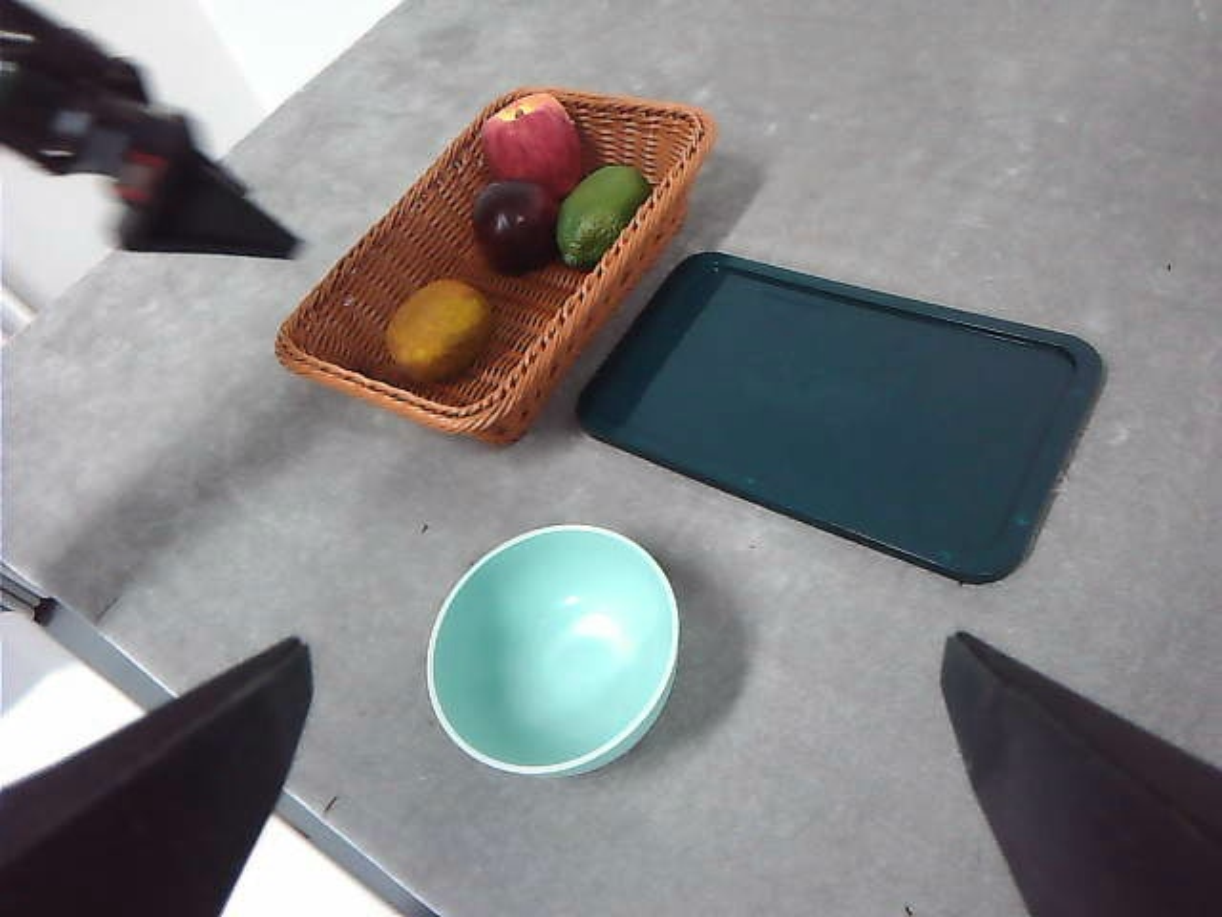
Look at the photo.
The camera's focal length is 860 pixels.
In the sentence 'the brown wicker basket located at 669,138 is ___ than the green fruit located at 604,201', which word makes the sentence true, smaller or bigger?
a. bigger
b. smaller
a.
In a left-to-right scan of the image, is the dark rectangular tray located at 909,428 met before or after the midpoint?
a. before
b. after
b.
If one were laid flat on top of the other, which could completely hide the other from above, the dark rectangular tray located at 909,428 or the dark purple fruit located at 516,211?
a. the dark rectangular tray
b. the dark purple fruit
a.
